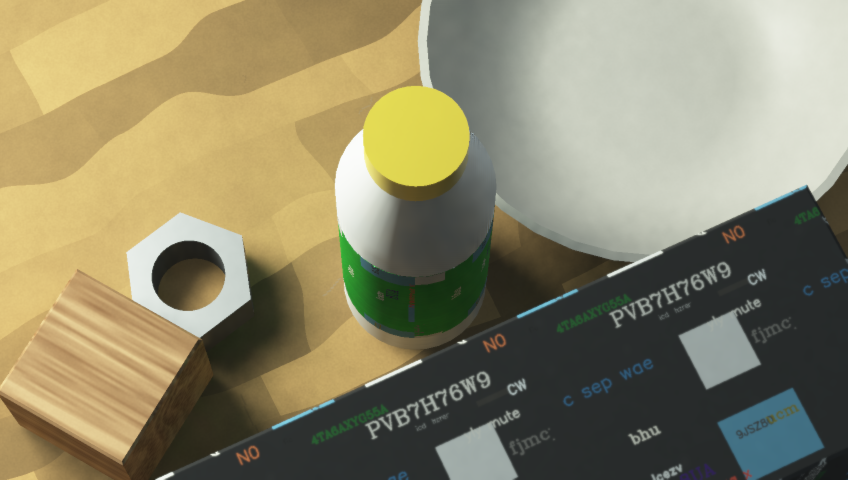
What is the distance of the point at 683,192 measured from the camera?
78.7 centimetres

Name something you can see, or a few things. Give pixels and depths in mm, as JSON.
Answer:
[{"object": "nut", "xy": [194, 245], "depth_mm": 770}]

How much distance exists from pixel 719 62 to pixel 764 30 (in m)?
0.02

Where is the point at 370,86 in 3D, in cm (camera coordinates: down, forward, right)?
(-5.3, 80.4, -1.9)

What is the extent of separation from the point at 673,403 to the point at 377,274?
0.784 feet

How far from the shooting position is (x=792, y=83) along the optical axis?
79.4cm

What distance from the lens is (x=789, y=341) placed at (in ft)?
1.57

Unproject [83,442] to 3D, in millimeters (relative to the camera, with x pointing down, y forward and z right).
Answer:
(63, 718, -106)

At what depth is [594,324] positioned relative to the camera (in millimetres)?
478

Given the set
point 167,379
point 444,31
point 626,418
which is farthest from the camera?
point 444,31

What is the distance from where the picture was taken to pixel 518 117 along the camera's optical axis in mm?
794

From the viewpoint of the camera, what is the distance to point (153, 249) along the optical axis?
2.506 feet

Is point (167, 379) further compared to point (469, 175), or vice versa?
point (167, 379)

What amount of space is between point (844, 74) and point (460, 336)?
0.16 m

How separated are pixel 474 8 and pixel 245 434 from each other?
0.17m

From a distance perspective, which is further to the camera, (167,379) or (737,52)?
(737,52)

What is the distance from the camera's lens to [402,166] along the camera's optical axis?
0.64 m

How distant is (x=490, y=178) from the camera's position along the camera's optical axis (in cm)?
68.4
